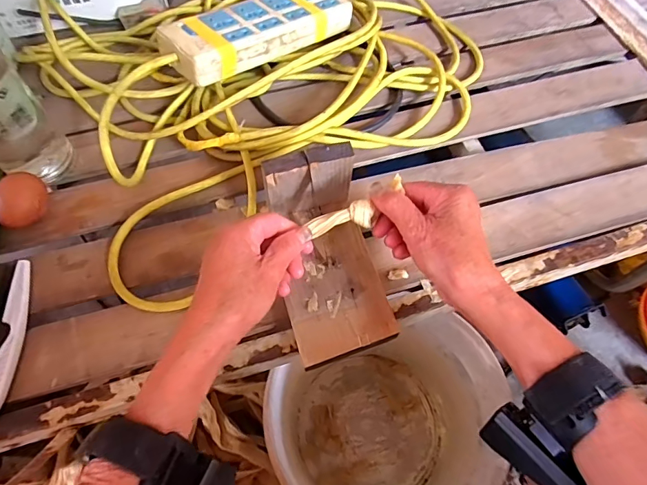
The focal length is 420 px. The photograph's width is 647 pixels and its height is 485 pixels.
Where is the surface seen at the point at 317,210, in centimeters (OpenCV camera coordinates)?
(-0.6, -3.1, 40.9)

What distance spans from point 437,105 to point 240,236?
1.030 feet

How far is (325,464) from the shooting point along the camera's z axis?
2.081 feet

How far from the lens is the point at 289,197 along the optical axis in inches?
15.01

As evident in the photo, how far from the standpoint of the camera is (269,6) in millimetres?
488

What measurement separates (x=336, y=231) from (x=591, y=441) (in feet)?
0.802

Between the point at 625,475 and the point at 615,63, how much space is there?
508mm

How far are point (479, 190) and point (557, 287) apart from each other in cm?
26.0

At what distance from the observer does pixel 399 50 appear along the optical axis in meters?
0.556

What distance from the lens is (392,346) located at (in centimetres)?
68.8

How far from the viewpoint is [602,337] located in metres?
0.736

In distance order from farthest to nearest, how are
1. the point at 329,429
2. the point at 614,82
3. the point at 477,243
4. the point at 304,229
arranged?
the point at 329,429 > the point at 614,82 > the point at 304,229 > the point at 477,243

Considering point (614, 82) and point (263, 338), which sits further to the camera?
point (614, 82)

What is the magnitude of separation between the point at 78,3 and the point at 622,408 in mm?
676

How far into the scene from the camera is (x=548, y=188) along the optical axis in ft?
1.497

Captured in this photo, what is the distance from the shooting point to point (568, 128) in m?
0.949

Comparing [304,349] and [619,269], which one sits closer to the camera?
[304,349]

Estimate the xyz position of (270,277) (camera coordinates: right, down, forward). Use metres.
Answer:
(-0.036, 0.024, 0.289)

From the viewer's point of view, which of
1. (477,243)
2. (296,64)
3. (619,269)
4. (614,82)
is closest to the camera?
(477,243)

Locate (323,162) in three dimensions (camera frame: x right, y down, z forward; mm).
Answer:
(0, -66, 352)

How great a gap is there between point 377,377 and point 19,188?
1.787 ft

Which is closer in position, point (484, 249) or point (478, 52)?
point (484, 249)

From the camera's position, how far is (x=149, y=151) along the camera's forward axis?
1.501ft
